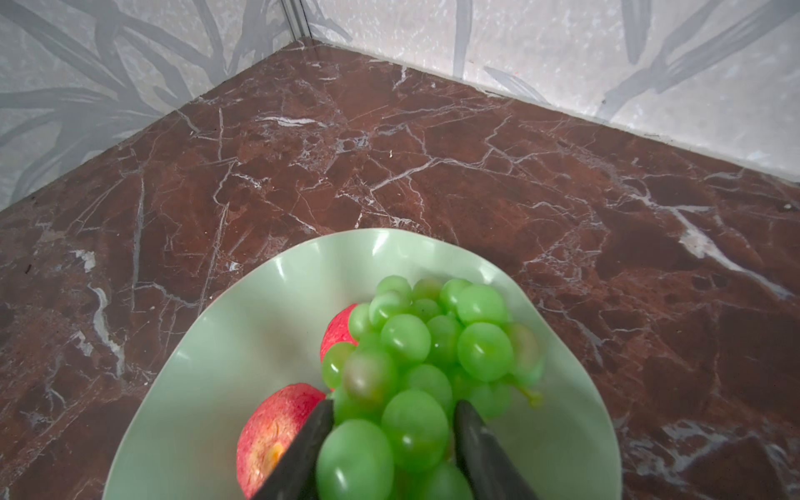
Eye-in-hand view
(1) How far to the left or right of where the gripper is pointing is the red apple at pixel (x=273, y=426)? Measure in cm.
Solution: Left by 6 cm.
(2) How much do the fingers need to go left or right to get in line with the fruit bowl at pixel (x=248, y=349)? Measure in cm.
Solution: Left by 9 cm.
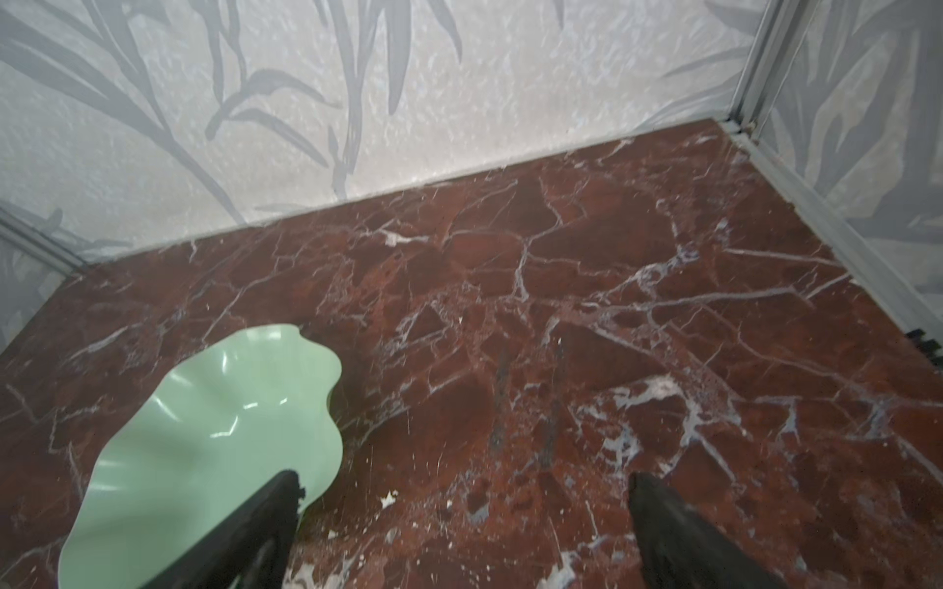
(3) How far to the left or right of where the gripper is pointing is the fruit bowl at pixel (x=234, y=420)? Measure in cm.
Solution: Left by 22 cm.
